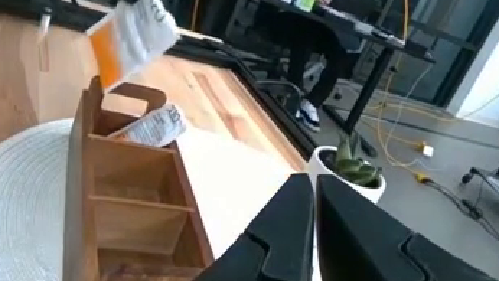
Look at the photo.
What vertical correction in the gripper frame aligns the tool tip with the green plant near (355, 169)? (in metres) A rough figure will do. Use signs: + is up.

-0.15

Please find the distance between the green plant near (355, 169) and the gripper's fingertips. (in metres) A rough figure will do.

0.33

